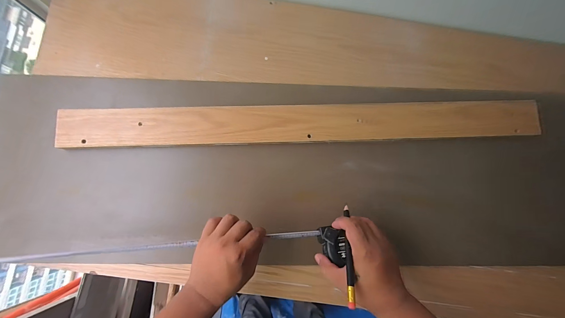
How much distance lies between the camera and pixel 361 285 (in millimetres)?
330

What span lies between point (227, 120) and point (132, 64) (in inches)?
9.50

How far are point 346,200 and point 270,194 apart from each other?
0.159m

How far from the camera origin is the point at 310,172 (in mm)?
518

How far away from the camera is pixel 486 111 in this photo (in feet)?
1.648

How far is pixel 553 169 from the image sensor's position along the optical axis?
719mm

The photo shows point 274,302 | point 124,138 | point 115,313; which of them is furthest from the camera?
point 274,302

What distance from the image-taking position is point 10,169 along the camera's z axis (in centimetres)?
46.5

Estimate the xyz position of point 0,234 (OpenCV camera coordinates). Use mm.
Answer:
(-543, 145, 465)

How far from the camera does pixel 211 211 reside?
1.640ft

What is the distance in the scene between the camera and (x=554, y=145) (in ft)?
2.302

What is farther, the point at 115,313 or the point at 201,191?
the point at 115,313

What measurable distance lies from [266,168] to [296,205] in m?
0.104

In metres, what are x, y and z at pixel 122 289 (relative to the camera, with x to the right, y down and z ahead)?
(-0.548, 0.448, 0.829)

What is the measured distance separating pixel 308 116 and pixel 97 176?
426 mm

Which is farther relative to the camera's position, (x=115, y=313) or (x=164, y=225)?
(x=115, y=313)

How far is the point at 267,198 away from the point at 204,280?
0.222 m

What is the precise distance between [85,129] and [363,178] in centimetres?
54.7

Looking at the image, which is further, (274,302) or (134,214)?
(274,302)

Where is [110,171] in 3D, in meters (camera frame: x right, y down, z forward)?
(-0.337, 0.025, 0.474)

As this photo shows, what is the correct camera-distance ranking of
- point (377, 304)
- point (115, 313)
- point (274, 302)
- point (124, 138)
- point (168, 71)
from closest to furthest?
point (377, 304) → point (124, 138) → point (168, 71) → point (115, 313) → point (274, 302)

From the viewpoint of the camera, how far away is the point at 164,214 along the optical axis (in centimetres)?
48.9

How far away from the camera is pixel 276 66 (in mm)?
510
